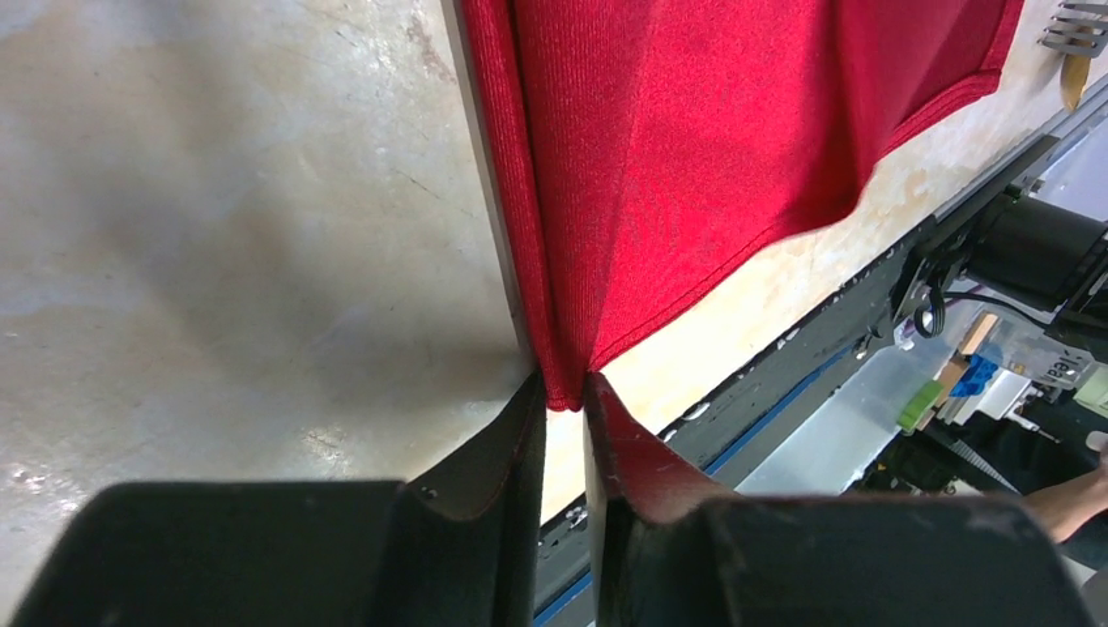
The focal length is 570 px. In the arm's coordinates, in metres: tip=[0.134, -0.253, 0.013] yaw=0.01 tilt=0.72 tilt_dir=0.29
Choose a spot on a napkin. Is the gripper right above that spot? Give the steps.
Napkin: pixel (680, 144)
Where the gripper would land: (563, 386)
Gap right in the picture ≈ 0.039 m
Gap up in the picture ≈ 0.056 m
Picture right, in the arm's axes = (cos(yaw), sin(yaw)) = (cos(0.01), sin(0.01)) = (1.000, 0.010)
Picture up, in the arm's axes = (-sin(yaw), cos(yaw)) = (-0.010, 1.000)
Move = gap right · picture right + gap up · picture up = 0.039 · (1.000, 0.010) + 0.056 · (-0.010, 1.000) = (0.038, 0.056) m
Target = tip + move = (0.134, -0.253) + (0.038, 0.056) = (0.172, -0.197) m
Distance to move = √(0.038² + 0.056²) = 0.068 m
Lined up (within 0.02 m)? 0.068 ≥ 0.02, so no
